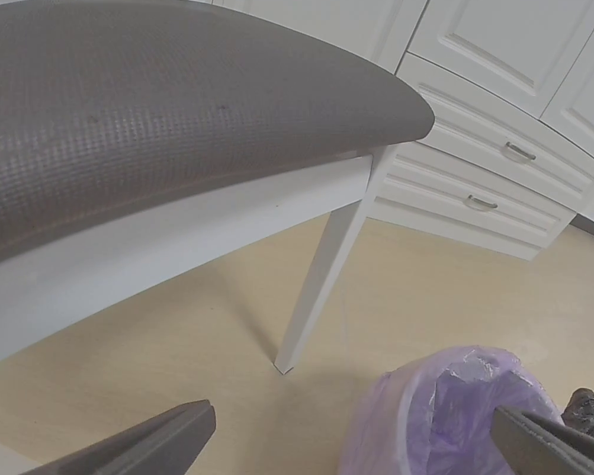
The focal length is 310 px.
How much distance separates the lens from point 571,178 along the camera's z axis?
696 mm

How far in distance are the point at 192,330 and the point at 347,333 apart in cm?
28.2

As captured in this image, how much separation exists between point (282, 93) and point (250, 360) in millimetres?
451

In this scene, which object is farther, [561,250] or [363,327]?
[561,250]

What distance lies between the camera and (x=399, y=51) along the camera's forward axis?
56.3 cm

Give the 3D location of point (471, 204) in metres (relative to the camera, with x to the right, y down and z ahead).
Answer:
(0.503, -0.105, 0.804)

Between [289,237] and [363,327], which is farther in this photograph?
[289,237]

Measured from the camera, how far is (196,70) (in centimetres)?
11.1

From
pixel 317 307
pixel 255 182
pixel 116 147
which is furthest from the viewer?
pixel 317 307

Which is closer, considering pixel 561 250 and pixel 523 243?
pixel 523 243

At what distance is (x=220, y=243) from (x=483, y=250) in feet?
3.339

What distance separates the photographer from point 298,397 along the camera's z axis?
1.469 feet

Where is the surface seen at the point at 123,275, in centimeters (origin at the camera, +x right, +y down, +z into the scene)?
(-7.3, 1.5, 12.1)

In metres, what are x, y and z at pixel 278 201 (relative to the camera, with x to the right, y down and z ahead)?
(-0.011, -0.020, 0.176)

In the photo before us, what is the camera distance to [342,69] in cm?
18.0

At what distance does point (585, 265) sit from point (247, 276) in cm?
159.6

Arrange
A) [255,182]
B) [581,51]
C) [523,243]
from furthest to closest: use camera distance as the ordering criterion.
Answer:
[523,243] > [581,51] > [255,182]

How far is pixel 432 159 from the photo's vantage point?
28.44 inches

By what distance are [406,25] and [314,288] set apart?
0.557 m

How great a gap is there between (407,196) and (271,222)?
0.711 m

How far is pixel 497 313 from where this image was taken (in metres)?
0.701

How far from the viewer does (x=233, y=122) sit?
0.094 meters

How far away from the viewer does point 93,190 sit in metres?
0.072
